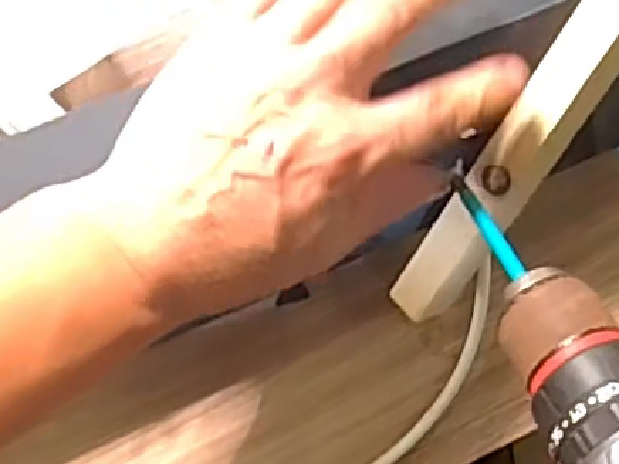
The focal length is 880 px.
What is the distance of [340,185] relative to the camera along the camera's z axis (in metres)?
0.304

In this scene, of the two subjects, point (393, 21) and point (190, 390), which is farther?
point (190, 390)

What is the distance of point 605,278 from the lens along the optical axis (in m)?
0.454

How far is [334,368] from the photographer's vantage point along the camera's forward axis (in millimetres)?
459

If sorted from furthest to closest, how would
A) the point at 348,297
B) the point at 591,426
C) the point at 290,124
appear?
1. the point at 348,297
2. the point at 290,124
3. the point at 591,426

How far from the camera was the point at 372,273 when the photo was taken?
1.504ft

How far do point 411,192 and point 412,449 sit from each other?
6.19 inches

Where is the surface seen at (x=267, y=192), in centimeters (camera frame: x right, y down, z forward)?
(-1.3, -1.3, 30.0)

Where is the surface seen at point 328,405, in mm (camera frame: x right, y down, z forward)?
(10, 90, 457)

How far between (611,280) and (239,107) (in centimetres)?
24.5

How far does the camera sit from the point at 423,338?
456mm

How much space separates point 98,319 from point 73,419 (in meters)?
0.206

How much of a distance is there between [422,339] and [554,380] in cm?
18.0

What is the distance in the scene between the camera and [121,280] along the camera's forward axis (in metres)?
0.293

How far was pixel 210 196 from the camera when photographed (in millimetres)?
304

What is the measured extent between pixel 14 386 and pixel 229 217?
0.083m

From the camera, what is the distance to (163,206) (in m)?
0.305

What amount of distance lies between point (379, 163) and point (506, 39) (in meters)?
0.093

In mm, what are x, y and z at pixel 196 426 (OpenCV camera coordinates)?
(-56, 99, 461)

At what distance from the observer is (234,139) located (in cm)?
30.2

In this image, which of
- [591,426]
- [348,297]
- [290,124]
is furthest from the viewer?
[348,297]

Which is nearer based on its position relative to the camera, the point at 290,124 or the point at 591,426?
the point at 591,426

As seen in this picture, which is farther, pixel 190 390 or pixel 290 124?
pixel 190 390
